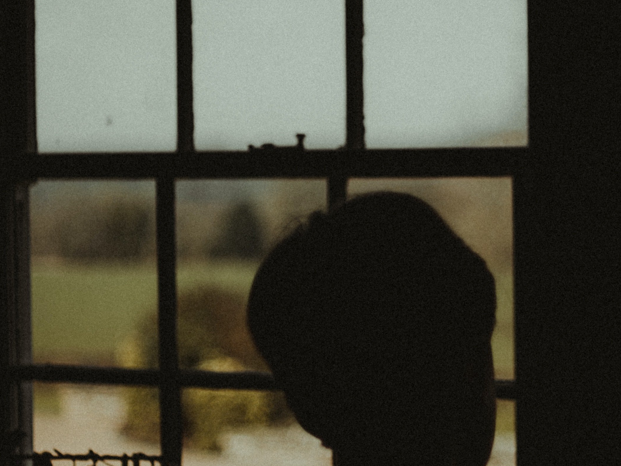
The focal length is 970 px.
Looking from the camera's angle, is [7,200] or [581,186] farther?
[7,200]

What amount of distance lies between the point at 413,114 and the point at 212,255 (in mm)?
499

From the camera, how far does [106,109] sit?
6.73 feet

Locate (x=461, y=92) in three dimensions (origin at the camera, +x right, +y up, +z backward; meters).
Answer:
(0.28, 0.26, -1.77)

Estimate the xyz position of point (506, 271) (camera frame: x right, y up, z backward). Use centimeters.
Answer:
(35, -7, -173)

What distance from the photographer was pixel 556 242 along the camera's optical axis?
64.0 inches

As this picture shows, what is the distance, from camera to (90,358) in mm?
2079

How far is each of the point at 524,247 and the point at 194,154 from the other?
69cm

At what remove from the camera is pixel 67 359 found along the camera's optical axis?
2.09 m

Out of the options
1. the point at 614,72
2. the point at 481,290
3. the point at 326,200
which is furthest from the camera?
the point at 326,200

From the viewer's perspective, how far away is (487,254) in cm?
175

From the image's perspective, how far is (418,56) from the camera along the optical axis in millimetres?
1799

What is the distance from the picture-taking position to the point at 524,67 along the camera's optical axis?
1721 millimetres

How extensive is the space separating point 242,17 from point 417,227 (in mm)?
1235

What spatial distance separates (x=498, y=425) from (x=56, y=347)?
949 millimetres

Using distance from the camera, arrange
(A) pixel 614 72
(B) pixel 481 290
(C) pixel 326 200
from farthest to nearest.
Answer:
(C) pixel 326 200 > (A) pixel 614 72 > (B) pixel 481 290

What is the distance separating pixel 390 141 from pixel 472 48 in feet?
0.76

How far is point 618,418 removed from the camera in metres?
1.59

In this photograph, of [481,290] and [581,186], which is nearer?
[481,290]

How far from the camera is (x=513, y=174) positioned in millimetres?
1704

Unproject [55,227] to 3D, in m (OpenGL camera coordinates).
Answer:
(-0.53, 0.01, -2.12)

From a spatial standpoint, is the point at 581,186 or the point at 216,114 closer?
the point at 581,186

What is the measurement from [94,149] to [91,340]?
40 centimetres
